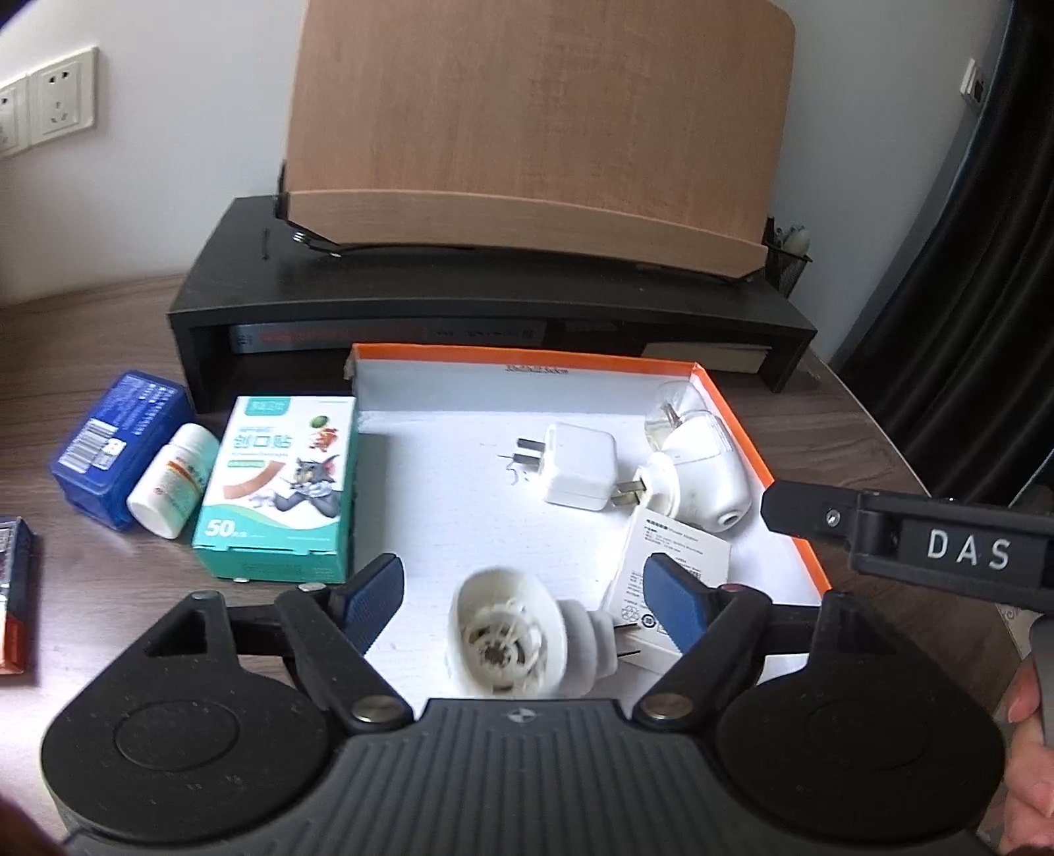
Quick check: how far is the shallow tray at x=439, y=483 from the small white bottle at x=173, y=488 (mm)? 144mm or so.
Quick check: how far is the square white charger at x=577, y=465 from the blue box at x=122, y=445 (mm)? 250mm or so.
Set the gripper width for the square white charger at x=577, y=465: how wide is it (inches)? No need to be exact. Best guess: 2in.
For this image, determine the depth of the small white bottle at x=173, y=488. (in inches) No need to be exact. Looks like 8in.
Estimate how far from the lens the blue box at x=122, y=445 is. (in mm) Roughly 197mm.
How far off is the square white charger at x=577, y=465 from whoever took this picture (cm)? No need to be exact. Somewhere near 26cm.
